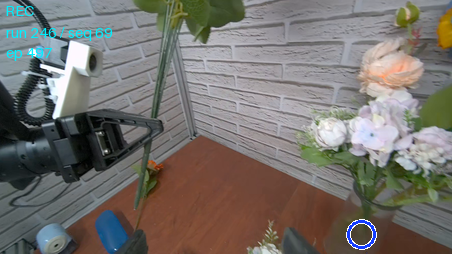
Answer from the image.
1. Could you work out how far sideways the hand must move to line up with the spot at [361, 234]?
right by 28.3 centimetres
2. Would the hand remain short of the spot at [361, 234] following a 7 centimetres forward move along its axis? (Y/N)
Y
